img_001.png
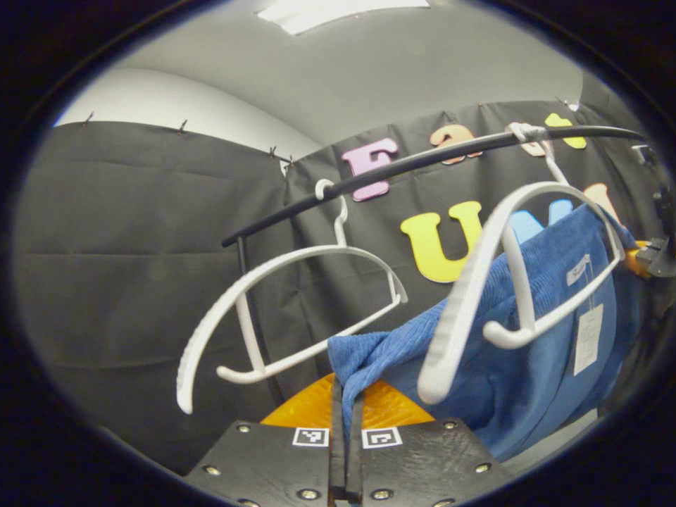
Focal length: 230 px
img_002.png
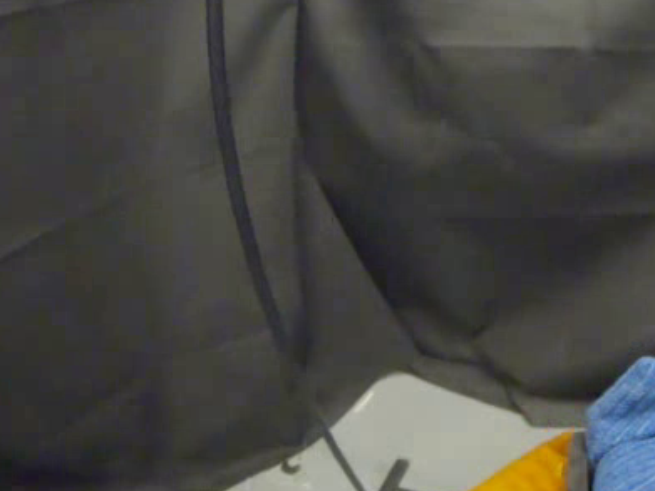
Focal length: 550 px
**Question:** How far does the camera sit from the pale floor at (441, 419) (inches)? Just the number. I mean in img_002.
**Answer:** 48.3

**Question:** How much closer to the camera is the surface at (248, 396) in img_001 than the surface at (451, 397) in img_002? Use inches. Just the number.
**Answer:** 27.1

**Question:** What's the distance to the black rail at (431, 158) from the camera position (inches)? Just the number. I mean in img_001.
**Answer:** 7.6

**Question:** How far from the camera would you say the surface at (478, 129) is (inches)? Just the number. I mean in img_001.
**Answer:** 29.1

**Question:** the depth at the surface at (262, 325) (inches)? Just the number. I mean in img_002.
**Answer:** 45.2

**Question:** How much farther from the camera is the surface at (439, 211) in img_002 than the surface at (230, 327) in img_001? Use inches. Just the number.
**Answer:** 14.7

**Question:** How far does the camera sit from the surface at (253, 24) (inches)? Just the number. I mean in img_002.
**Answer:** 36.4

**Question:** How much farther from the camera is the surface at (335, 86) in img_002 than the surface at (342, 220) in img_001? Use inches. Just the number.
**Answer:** 28.4

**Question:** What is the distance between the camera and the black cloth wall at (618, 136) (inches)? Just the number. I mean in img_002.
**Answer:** 30.7

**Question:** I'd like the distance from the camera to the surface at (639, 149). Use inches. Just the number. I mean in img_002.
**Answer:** 30.4

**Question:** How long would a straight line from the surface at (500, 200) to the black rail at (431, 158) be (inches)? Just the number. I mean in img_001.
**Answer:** 27.2

